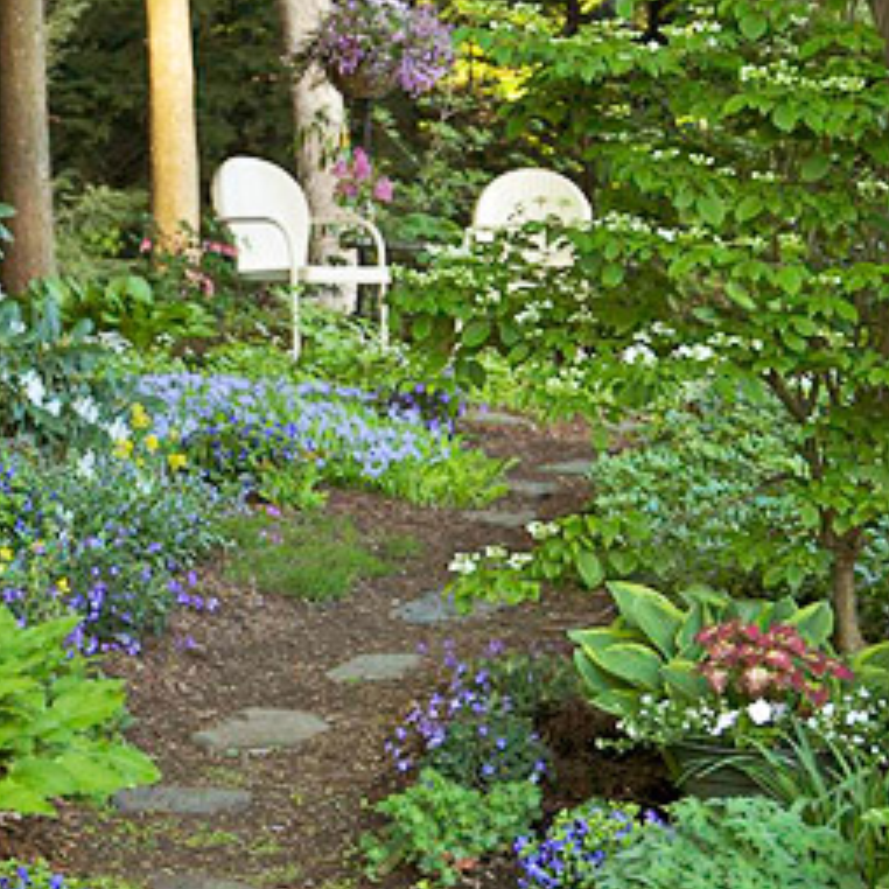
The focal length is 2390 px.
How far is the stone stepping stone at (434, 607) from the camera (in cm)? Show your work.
Endpoints: (394, 617), (484, 609)
Real size ≈ 25.7 cm
Size in the image = sqrt((484 - 394)^2 + (617 - 609)^2) = 90 px
Depth = focal length * real size / size in the image = 2390 * 25.7 / 90 = 682.5 cm
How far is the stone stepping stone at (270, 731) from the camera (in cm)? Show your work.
Endpoints: (196, 733), (327, 729)
Real size ≈ 31.7 cm
Size in the image = sqrt((327 - 196)^2 + (733 - 729)^2) = 131 px
Depth = focal length * real size / size in the image = 2390 * 31.7 / 131 = 578.3 cm
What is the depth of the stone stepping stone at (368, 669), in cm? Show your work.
Endpoints: (327, 672), (422, 666)
Real size ≈ 25.0 cm
Size in the image = sqrt((422 - 327)^2 + (672 - 666)^2) = 95 px
Depth = focal length * real size / size in the image = 2390 * 25.0 / 95 = 628.9 cm
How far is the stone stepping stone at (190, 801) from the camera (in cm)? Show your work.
Endpoints: (115, 800), (249, 804)
Real size ≈ 29.5 cm
Size in the image = sqrt((249 - 115)^2 + (804 - 800)^2) = 134 px
Depth = focal length * real size / size in the image = 2390 * 29.5 / 134 = 526.2 cm
